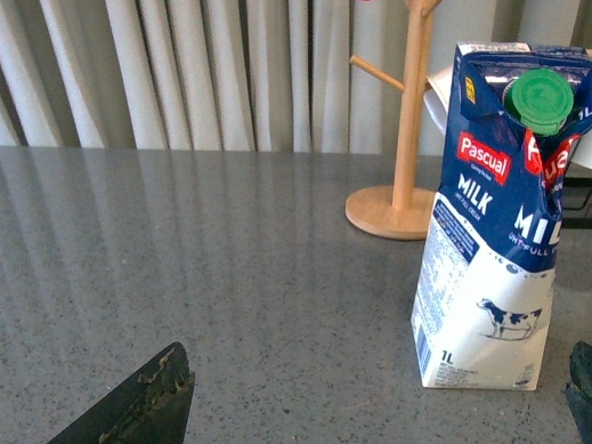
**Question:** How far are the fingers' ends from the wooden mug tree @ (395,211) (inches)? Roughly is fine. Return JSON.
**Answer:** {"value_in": 16}

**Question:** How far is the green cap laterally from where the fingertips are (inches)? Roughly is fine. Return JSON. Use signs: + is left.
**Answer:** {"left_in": -4}

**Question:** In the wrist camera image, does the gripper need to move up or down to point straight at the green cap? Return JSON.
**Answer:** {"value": "up"}

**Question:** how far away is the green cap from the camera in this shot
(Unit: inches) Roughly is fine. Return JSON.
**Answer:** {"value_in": 9}

